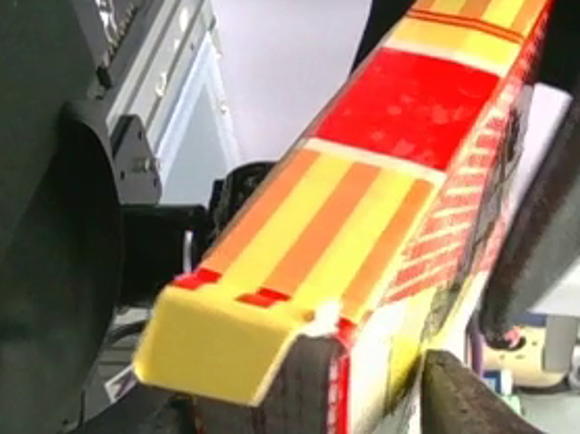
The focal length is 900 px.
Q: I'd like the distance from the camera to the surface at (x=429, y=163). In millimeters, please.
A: 117 millimeters
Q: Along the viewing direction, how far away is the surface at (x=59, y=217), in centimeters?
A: 49.3 centimeters
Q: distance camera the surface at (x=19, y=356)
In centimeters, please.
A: 44.6 centimeters
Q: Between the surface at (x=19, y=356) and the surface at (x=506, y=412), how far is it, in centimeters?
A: 37.5 centimeters
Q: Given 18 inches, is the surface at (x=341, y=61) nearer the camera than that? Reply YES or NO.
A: NO
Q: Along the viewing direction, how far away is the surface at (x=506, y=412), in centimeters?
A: 10.9 centimeters
